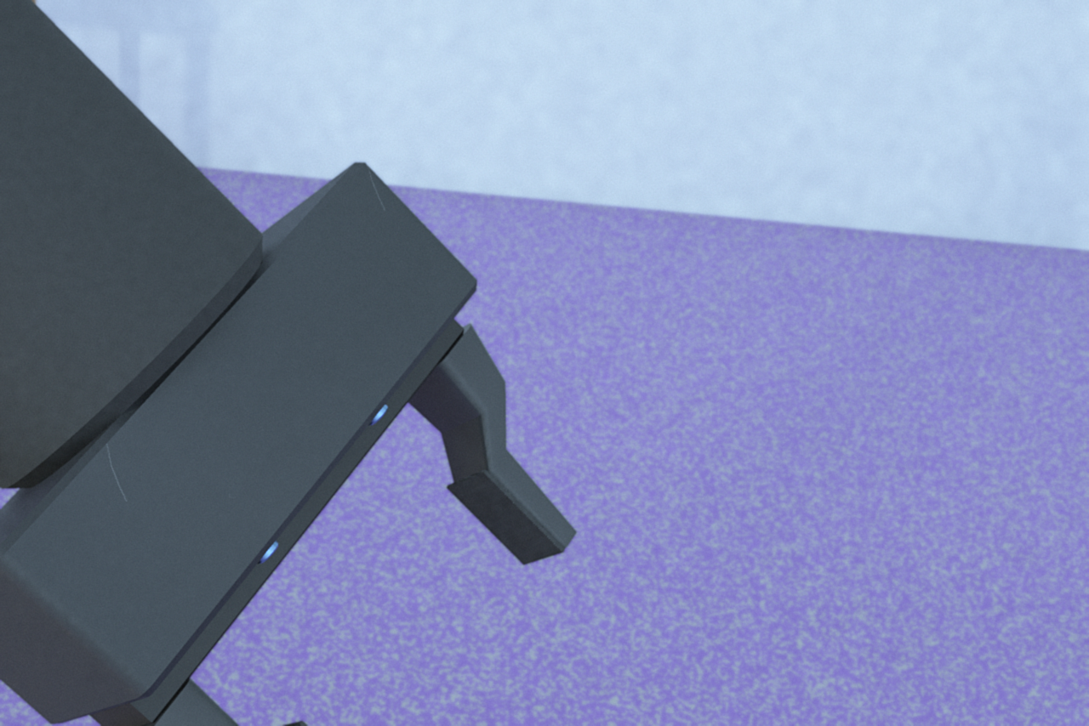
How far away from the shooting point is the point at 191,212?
11.18 inches

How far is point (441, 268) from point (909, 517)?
6.219ft

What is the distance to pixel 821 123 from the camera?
280.7 cm

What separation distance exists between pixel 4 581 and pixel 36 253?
0.166 feet

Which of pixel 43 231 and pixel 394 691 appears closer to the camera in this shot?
pixel 43 231

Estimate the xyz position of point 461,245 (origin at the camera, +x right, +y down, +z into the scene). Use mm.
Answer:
(-129, -183, 2672)

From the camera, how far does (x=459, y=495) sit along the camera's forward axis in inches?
13.36

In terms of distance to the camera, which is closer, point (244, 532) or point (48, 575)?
point (48, 575)

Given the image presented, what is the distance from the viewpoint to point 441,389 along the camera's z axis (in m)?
0.332

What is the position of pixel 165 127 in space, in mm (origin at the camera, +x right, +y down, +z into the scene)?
(-612, -381, 2780)

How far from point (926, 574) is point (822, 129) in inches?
39.37

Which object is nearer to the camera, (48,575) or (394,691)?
(48,575)

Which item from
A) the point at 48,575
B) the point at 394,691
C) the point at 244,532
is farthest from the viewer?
the point at 394,691

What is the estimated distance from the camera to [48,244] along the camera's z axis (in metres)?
0.267

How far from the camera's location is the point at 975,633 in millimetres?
1946

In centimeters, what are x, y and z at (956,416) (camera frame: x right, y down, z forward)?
(56.9, 7.5, 237.7)

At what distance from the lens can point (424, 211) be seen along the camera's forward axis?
276.6 centimetres

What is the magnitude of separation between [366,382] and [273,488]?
2.7cm

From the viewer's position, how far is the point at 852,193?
287.0 cm

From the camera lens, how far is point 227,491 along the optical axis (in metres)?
0.281

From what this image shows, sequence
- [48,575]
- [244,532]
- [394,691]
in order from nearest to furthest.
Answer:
[48,575]
[244,532]
[394,691]

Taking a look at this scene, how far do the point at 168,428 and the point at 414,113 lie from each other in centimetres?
254.0

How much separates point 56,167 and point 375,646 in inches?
62.00
